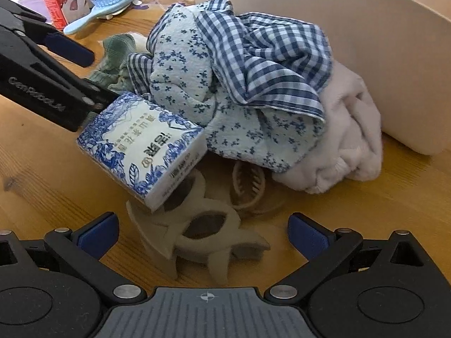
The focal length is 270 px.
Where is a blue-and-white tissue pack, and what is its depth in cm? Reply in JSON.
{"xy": [146, 145], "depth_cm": 12.4}
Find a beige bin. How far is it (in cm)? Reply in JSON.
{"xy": [402, 27], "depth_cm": 9.9}
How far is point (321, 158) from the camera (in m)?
0.12
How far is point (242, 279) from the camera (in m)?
0.13
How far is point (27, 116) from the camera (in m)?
0.22
